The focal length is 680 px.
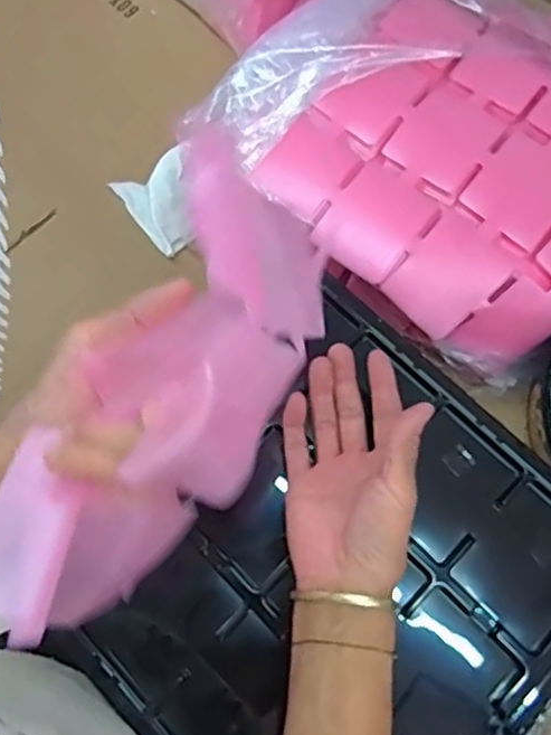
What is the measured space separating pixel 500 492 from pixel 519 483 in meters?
0.01

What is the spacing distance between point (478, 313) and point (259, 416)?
0.31 meters

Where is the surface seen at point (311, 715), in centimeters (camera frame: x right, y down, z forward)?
(1.9, 19.0, 38.6)

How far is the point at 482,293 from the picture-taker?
57.4cm

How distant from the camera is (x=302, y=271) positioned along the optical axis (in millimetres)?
435

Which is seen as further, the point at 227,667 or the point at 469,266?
the point at 227,667

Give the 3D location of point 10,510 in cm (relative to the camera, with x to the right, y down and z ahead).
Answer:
(-11.8, 6.3, 30.5)

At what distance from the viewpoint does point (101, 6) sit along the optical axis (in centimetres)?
79.5

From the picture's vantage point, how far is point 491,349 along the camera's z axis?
2.012 ft

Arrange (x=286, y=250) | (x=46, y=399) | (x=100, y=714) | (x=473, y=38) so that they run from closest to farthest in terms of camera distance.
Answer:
(x=46, y=399)
(x=286, y=250)
(x=100, y=714)
(x=473, y=38)

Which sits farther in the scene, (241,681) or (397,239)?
(241,681)

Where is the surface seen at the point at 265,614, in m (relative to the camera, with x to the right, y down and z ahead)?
(-0.008, 0.174, 0.495)

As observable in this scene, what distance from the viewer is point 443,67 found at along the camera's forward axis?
62.0 cm

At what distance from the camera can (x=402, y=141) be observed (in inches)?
23.40

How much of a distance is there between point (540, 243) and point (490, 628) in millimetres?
305

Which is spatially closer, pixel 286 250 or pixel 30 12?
pixel 286 250

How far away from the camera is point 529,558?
509mm

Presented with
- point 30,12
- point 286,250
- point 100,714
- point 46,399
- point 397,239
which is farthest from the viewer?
point 30,12

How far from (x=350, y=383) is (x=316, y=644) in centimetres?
17.2

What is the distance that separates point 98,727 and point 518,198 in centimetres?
50.3

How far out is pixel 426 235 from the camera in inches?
22.16

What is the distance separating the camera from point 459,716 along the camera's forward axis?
0.63 m

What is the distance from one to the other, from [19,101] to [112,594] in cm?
72.0
